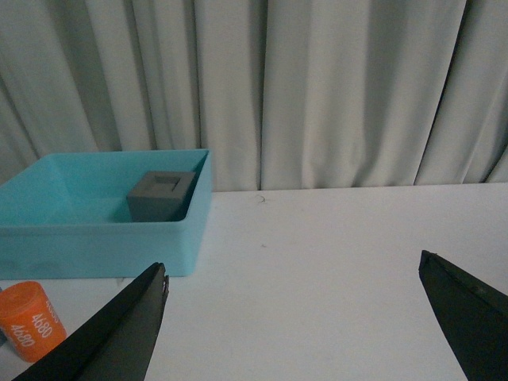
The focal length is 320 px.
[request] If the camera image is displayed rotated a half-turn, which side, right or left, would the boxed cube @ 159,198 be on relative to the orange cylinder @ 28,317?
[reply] Left
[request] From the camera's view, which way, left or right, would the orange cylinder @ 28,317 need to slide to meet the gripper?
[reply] Right
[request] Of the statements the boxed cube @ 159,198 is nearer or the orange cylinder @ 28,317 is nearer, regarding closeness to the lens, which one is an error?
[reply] The boxed cube is nearer
